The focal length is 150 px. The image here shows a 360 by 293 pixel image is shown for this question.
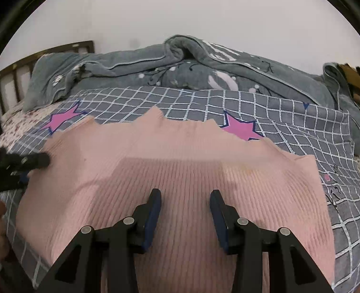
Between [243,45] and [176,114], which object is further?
[243,45]

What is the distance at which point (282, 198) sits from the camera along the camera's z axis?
0.348 ft

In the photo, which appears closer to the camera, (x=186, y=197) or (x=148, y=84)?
(x=186, y=197)

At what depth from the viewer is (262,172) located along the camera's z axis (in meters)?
0.137

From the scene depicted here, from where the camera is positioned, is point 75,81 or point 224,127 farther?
point 75,81

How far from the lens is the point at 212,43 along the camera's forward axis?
497 mm

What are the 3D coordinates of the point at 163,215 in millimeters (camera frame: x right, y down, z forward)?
(-13, 52, 103)

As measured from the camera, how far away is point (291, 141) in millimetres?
242

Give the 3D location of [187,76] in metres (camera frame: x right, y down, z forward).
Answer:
(0.023, -0.214, 0.407)

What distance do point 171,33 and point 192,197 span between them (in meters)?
0.904

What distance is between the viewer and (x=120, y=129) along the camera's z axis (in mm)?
207

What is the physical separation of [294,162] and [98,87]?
23.66 inches

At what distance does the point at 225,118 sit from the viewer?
0.308 metres

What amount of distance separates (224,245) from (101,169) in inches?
5.10

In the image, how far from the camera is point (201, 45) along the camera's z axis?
0.393m

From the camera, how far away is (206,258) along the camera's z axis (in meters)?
0.074

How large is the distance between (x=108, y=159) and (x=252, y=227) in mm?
148

